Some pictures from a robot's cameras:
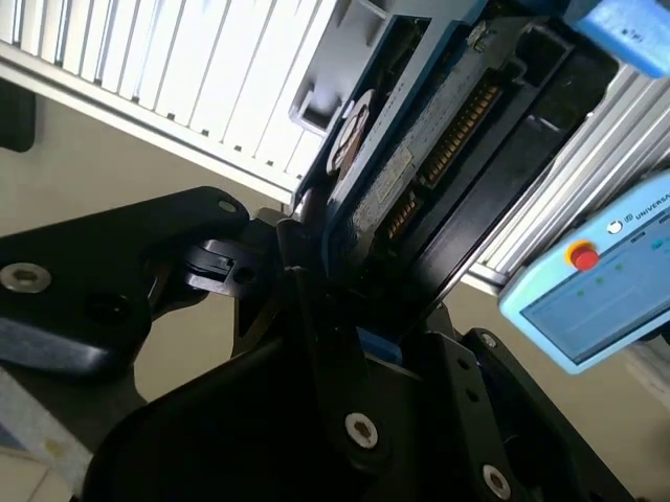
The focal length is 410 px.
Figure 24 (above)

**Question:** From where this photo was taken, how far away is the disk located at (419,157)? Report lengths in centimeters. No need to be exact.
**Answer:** 10

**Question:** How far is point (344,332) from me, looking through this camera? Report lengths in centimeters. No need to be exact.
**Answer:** 8

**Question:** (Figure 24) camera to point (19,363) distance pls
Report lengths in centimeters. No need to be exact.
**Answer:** 6

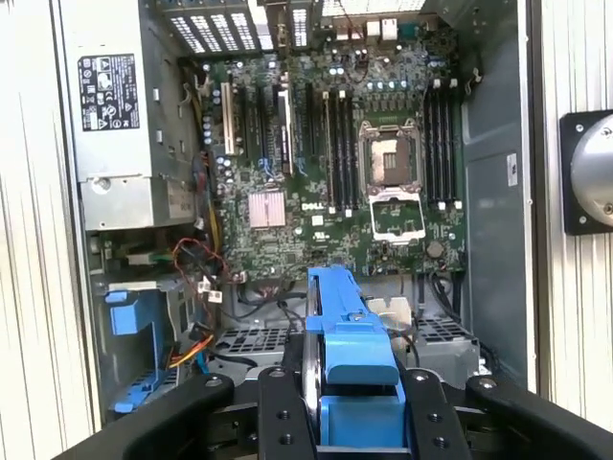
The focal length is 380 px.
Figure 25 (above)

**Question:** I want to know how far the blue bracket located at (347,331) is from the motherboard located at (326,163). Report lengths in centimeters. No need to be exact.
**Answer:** 38

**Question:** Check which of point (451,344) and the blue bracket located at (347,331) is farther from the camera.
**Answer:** point (451,344)

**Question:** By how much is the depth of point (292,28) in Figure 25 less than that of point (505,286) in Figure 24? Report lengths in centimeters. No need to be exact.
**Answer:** 19

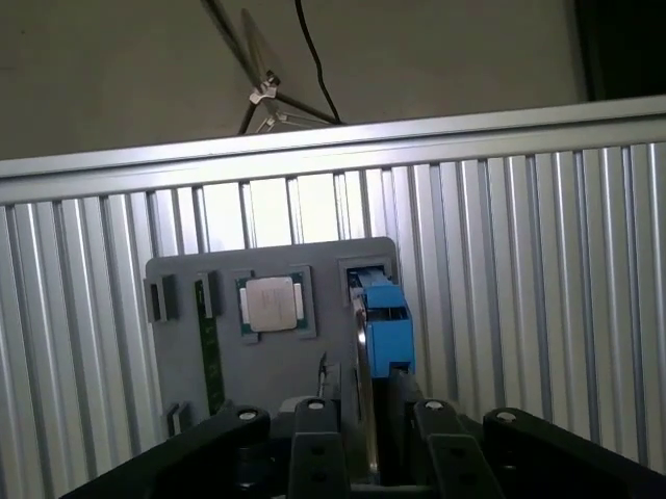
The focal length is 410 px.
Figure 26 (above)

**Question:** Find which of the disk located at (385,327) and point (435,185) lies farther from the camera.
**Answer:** point (435,185)

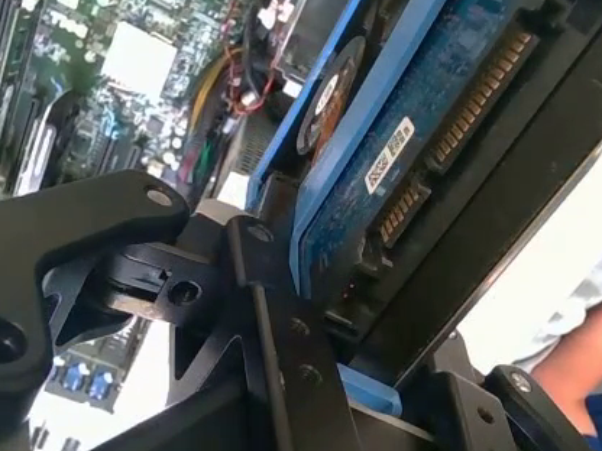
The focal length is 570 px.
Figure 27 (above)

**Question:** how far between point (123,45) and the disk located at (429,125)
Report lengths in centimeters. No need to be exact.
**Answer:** 39

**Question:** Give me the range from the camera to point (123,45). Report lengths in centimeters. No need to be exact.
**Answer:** 43

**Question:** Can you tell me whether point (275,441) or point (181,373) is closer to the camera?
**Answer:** point (275,441)

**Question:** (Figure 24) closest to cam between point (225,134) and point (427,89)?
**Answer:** point (427,89)

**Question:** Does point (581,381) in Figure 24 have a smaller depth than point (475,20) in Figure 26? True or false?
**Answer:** false

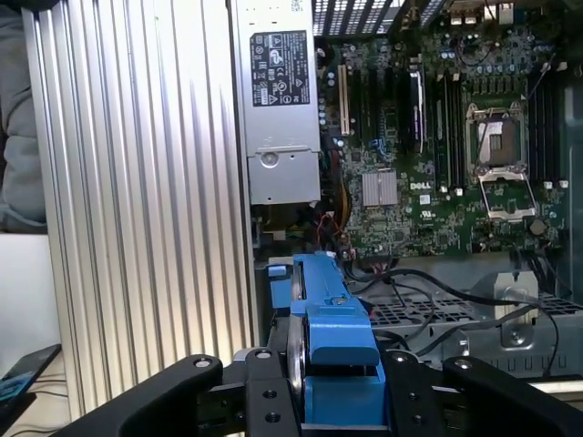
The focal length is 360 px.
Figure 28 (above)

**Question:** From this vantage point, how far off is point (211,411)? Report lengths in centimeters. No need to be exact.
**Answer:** 9

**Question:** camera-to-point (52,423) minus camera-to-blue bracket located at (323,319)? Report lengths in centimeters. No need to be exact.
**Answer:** 44

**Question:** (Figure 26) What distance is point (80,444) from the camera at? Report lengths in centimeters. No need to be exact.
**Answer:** 35

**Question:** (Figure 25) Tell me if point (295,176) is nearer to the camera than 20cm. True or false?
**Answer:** false

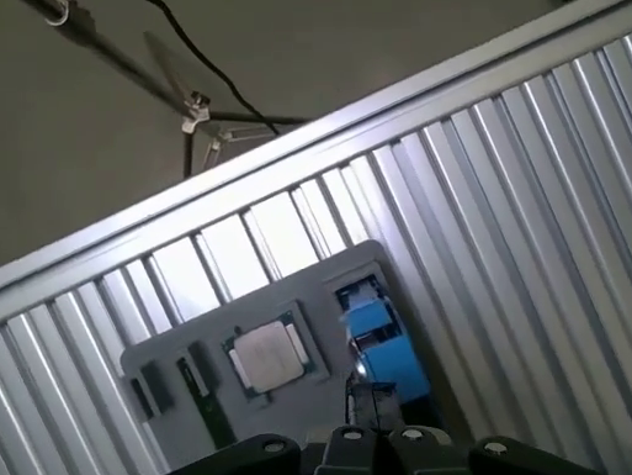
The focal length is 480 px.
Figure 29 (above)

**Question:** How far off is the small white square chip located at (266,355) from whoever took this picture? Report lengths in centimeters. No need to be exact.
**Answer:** 33

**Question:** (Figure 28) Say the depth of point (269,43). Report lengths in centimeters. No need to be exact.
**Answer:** 31

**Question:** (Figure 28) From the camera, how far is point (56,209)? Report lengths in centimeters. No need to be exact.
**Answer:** 49

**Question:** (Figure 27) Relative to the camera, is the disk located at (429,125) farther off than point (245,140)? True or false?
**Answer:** false

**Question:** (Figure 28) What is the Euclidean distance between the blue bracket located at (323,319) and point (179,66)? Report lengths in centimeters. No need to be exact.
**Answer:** 47

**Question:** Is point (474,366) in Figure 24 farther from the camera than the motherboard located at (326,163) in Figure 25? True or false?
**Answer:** false

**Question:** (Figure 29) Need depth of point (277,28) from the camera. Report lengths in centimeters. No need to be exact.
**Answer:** 114

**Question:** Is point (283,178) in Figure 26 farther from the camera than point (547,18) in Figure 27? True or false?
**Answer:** true

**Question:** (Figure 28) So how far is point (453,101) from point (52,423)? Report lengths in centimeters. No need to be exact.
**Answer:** 75

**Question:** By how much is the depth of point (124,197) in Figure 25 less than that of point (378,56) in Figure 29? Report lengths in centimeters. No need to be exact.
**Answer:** 80

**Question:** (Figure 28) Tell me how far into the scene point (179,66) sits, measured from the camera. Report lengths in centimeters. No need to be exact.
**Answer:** 48

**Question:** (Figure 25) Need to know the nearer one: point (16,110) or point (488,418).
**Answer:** point (488,418)

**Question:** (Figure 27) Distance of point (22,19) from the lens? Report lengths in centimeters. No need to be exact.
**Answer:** 42

